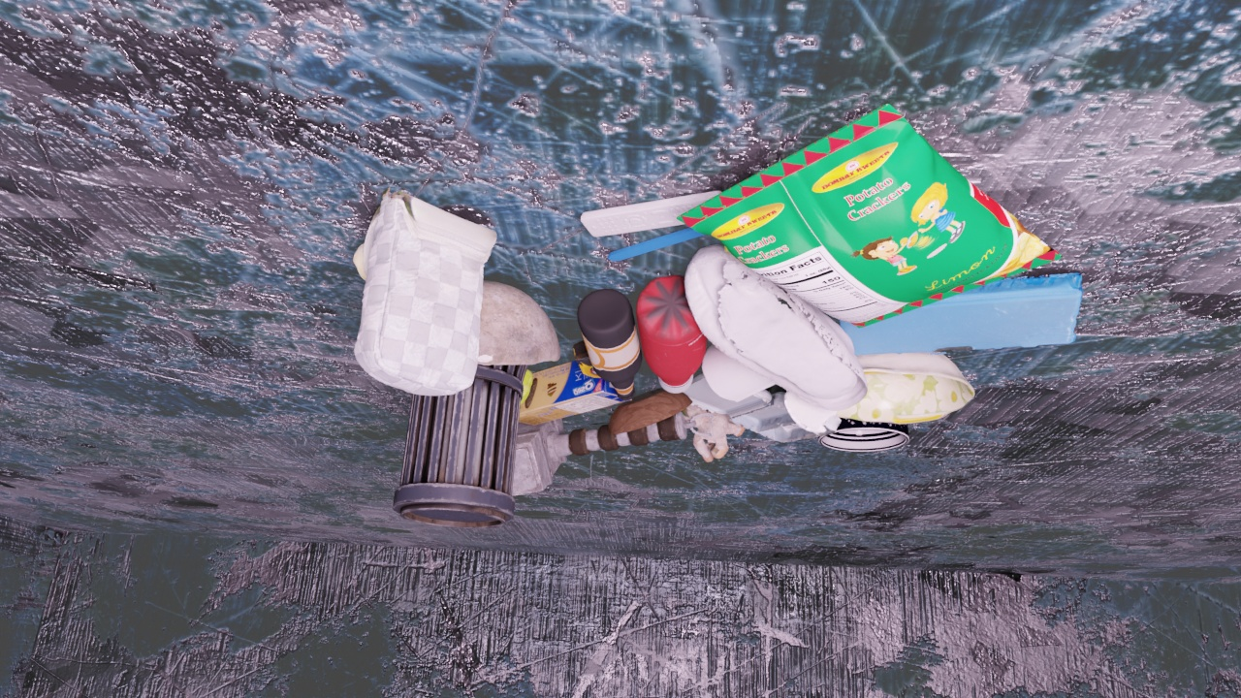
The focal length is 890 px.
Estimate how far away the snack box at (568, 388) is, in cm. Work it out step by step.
Opposite edges: (523, 423), (628, 398)
True size parallel to the image plane ≈ 14.6 cm
Size in the image = sqrt((628 - 523)^2 + (423 - 398)^2) = 108 px
Distance from the camera = focal length * true size / size in the image = 890 * 14.6 / 108 = 120.3 cm
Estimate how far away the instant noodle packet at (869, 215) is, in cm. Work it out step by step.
Opposite edges: (683, 215), (1056, 256)
True size parallel to the image plane ≈ 30.4 cm
Size in the image = sqrt((1056 - 683)^2 + (256 - 215)^2) = 375 px
Distance from the camera = focal length * true size / size in the image = 890 * 30.4 / 375 = 72.1 cm
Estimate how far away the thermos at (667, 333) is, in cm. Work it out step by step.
Opposite edges: (649, 282), (688, 386)
True size parallel to the image plane ≈ 12.5 cm
Size in the image = sqrt((688 - 649)^2 + (386 - 282)^2) = 111 px
Distance from the camera = focal length * true size / size in the image = 890 * 12.5 / 111 = 100.2 cm
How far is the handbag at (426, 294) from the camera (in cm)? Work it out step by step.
Opposite edges: (419, 198), (419, 395)
True size parallel to the image plane ≈ 17.7 cm
Size in the image = 395 - 198 = 197 px
Distance from the camera = focal length * true size / size in the image = 890 * 17.7 / 197 = 80.0 cm
